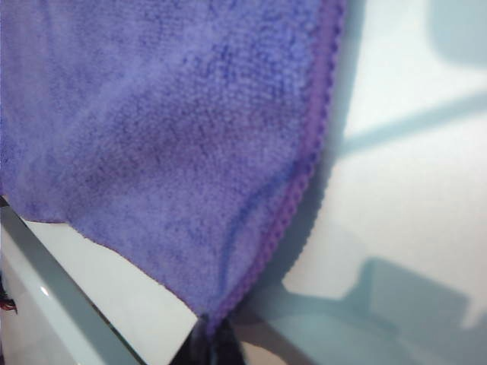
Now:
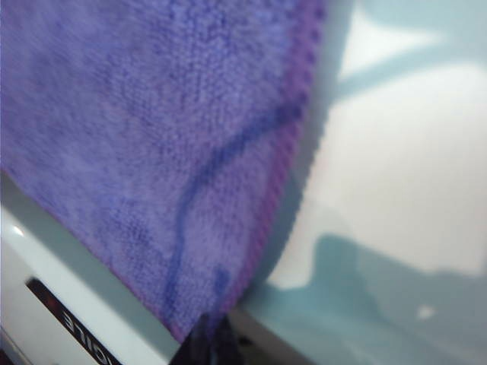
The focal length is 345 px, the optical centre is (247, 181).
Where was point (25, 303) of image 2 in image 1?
out of view
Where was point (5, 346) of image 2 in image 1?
out of view
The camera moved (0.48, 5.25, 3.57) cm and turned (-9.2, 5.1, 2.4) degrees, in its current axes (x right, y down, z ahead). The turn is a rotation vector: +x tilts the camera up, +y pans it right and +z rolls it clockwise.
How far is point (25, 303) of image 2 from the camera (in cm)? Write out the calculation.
Match in image 1: out of view, so can't triangulate
Estimated depth ≈ 28.6 cm
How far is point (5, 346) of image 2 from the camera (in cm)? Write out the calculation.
Match in image 1: out of view, so can't triangulate
Estimated depth ≈ 39.1 cm
